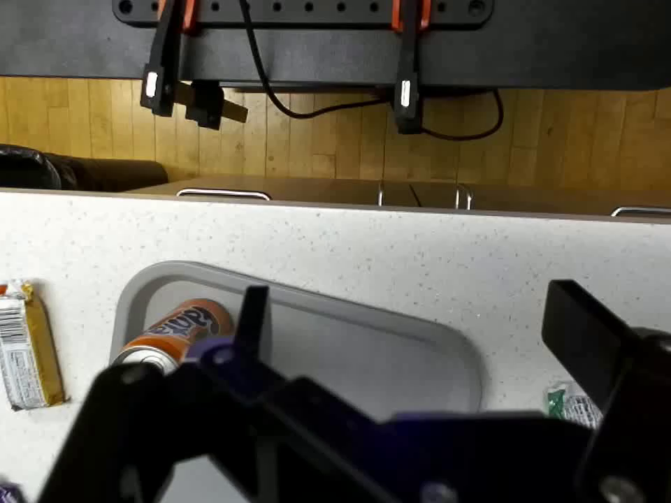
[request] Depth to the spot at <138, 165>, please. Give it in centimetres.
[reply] 113.5
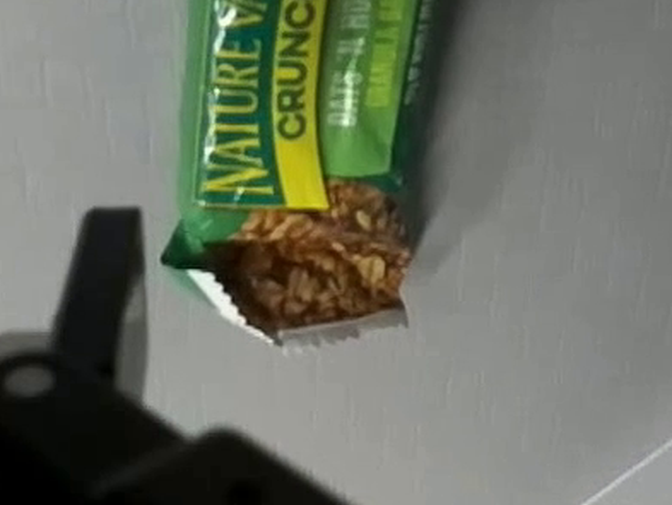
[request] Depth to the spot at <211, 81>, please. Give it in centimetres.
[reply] 21.0
